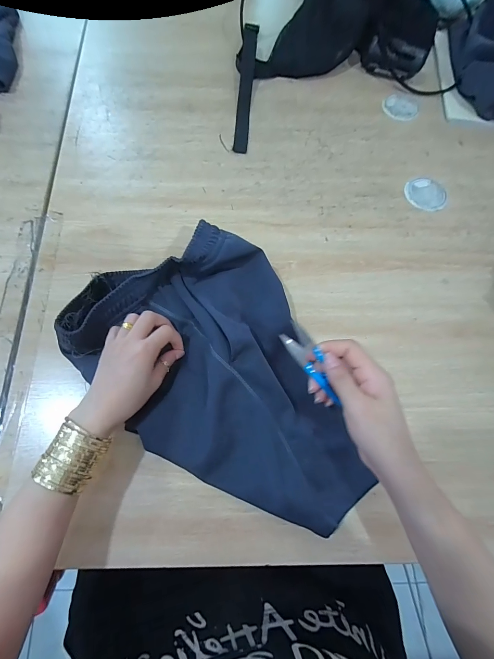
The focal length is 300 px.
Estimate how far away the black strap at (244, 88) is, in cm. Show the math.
Edge pixels: (250, 24), (238, 153)
True size ≈ 23.6 cm
Size in pixels = √((250 − 238)² + (153 − 24)²) = 130 px
Distance from the camera = focal length × true size / size in pixels = 300 × 23.6 / 130 = 54.5 cm
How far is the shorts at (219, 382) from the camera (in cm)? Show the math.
Edge pixels: (103, 272), (329, 536)
True size ≈ 39.9 cm
Size in pixels = √((329 − 103)² + (536 − 272)²) = 348 px
Distance from the camera = focal length × true size / size in pixels = 300 × 39.9 / 348 = 34.4 cm
